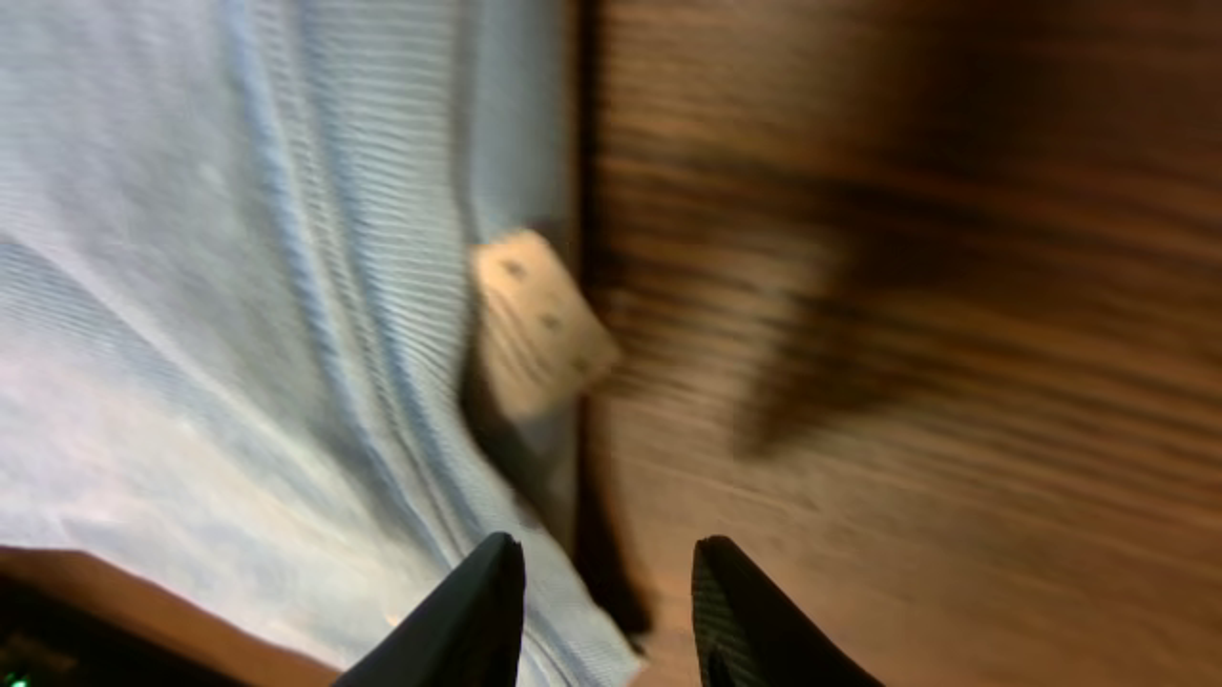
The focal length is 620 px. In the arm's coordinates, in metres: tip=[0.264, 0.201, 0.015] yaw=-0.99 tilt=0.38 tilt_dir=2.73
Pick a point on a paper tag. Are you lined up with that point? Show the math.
Paper tag: pixel (545, 346)
Spot straight below the gripper: (646, 460)
Error right in the image ≈ -0.017 m
Error up in the image ≈ 0.023 m
Image right, in the arm's axes = (cos(yaw), sin(yaw)) = (cos(-0.99), sin(-0.99)) = (0.549, -0.836)
Image up, in the arm's axes = (-sin(yaw), cos(yaw)) = (0.836, 0.549)
Move = error right * image right + error up * image up = -0.017 * (0.549, -0.836) + 0.023 * (0.836, 0.549) = (0.010, 0.027) m
Goal = tip + move = (0.264, 0.201) + (0.010, 0.027) = (0.274, 0.228) m
Distance to move = sqrt(0.010^2 + 0.027^2) = 0.029 m
Lined up (within 0.02 m)? 0.029 >= 0.02, so no
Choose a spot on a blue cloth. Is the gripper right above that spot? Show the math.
Blue cloth: pixel (243, 191)
Spot straight below the gripper: (646, 460)
Error right in the image ≈ -0.072 m
Error up in the image ≈ 0.043 m
Image right, in the arm's axes = (cos(yaw), sin(yaw)) = (cos(-0.99), sin(-0.99)) = (0.549, -0.836)
Image up, in the arm's axes = (-sin(yaw), cos(yaw)) = (0.836, 0.549)
Move = error right * image right + error up * image up = -0.072 * (0.549, -0.836) + 0.043 * (0.836, 0.549) = (-0.004, 0.084) m
Goal = tip + move = (0.264, 0.201) + (-0.004, 0.084) = (0.260, 0.285) m
Distance to move = sqrt((-0.004)^2 + 0.084^2) = 0.084 m
Lined up (within 0.02 m)? 0.084 >= 0.02, so no
